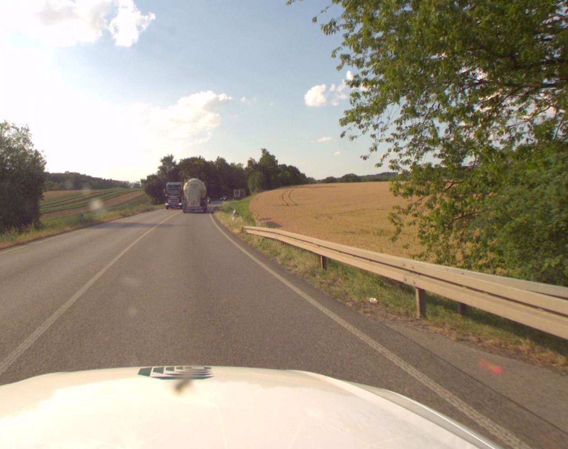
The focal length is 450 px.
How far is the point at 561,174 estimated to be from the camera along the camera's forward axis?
23.6 ft

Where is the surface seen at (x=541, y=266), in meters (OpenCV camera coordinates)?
(3.74, 0.61, 8.17)

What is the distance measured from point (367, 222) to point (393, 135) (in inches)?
1561

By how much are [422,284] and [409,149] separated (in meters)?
6.56

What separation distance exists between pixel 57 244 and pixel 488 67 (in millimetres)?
13456

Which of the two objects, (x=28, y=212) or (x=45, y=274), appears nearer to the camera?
(x=45, y=274)

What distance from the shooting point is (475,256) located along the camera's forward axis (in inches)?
406

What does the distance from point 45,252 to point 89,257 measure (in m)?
2.19

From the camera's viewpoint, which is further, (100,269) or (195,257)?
(195,257)

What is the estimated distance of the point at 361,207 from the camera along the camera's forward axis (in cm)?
7131

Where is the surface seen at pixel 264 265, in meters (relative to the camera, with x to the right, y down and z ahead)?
(-0.59, 0.95, 10.91)

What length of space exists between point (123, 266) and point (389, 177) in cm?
799

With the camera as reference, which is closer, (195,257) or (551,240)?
(551,240)

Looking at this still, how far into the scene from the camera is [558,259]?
765 cm

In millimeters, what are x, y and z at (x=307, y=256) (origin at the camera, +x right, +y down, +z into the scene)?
(433, 756, 11608)

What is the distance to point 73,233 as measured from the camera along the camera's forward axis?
1934cm

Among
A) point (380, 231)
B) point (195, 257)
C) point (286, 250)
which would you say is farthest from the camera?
point (380, 231)

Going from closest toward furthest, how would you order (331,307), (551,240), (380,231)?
(331,307)
(551,240)
(380,231)

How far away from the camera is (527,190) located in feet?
24.6

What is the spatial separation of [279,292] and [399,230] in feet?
25.7

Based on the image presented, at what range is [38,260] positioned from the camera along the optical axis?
1040cm

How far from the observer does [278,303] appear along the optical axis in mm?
6907

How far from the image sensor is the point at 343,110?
12.6m
